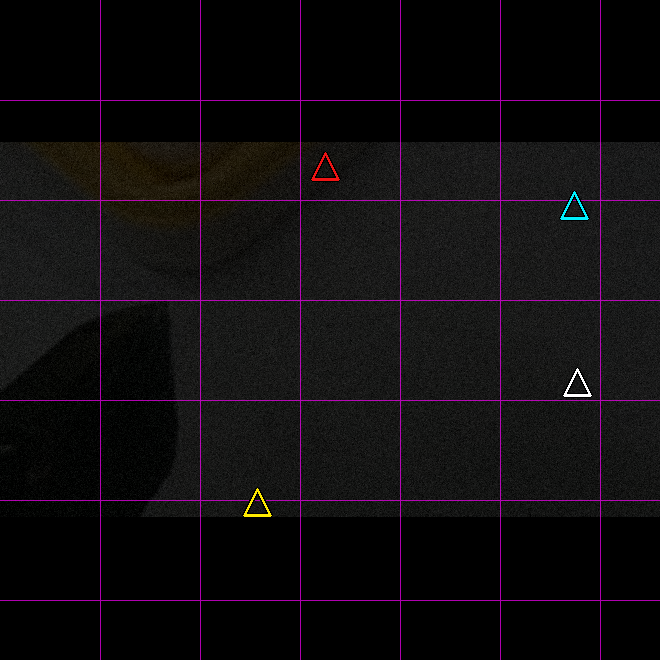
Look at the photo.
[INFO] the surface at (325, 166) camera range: 0.200 meters
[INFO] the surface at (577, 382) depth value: 0.187 meters
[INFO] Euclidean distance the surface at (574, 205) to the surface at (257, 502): 0.133 meters
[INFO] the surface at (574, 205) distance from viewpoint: 0.218 meters
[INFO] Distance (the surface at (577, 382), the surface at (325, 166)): 0.093 meters
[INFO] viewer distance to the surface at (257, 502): 0.170 meters
